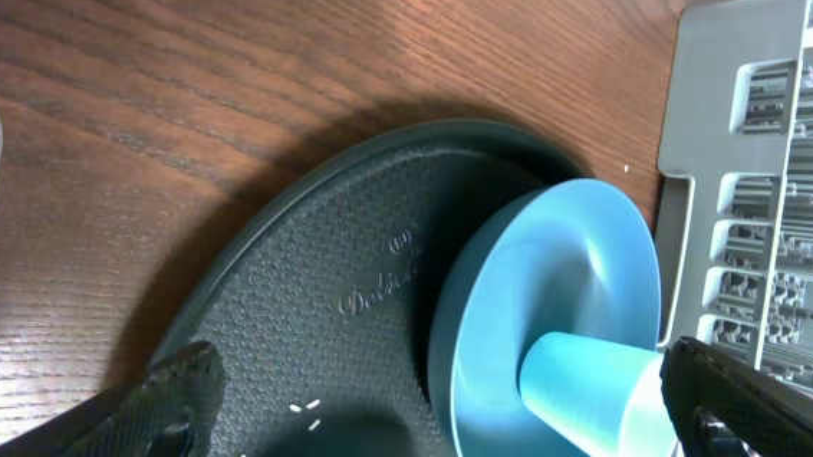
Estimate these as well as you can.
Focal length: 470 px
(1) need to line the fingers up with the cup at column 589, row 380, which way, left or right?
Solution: Right.
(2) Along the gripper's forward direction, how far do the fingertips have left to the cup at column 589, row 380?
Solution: ~12.7 centimeters.
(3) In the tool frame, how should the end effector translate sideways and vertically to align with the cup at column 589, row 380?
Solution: 8.5 centimeters to the right, 14.3 centimeters down.
